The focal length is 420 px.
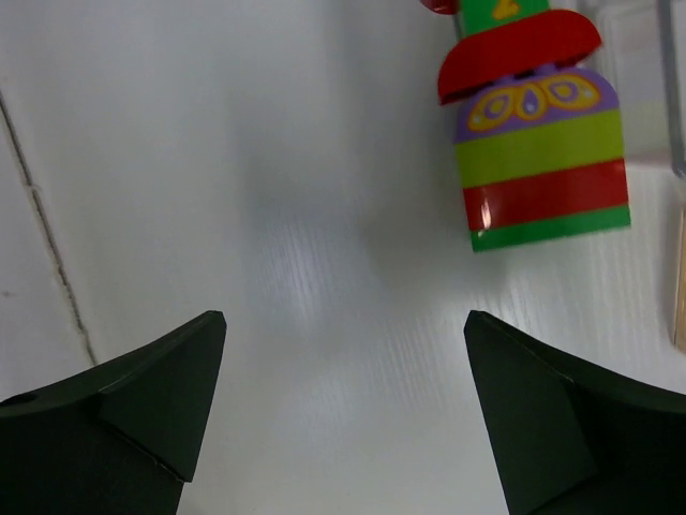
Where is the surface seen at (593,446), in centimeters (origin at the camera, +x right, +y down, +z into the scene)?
(4.3, 3.3, 7.4)

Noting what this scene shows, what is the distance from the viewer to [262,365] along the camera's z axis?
252mm

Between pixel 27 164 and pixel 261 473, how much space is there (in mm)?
241

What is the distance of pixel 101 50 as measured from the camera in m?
0.23

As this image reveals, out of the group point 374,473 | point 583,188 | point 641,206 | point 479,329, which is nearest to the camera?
point 479,329

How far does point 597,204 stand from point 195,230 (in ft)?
0.67

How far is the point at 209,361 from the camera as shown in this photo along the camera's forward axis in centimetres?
13.7

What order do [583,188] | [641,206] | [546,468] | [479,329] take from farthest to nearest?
1. [641,206]
2. [583,188]
3. [479,329]
4. [546,468]

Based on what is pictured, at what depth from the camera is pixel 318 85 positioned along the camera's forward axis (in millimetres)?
213

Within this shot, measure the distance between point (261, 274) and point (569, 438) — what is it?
0.19 m

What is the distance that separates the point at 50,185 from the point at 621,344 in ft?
1.10

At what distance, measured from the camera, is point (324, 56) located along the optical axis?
210mm

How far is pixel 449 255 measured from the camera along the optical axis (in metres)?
0.22

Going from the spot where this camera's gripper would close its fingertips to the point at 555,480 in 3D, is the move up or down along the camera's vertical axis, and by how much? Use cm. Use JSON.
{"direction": "down", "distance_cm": 2.4}

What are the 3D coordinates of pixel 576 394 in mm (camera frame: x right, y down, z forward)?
(43, 25, 80)

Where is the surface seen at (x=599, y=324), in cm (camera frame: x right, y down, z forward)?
(12.4, 3.1, 20.9)

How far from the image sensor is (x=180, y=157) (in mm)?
236

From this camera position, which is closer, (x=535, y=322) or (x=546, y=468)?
(x=546, y=468)

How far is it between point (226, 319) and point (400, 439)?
12.4cm

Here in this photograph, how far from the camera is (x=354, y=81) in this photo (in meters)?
0.21

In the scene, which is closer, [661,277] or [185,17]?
[661,277]

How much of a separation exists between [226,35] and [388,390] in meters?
0.21

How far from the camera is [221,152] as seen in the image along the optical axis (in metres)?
0.23

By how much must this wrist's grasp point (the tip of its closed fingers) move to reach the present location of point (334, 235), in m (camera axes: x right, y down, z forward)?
(-0.006, -0.036, 0.078)

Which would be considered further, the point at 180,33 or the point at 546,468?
the point at 180,33

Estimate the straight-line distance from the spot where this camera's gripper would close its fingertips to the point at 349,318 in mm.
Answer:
86

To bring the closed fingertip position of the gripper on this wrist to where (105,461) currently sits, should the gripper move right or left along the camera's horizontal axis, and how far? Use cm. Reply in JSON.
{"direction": "left", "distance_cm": 4.3}
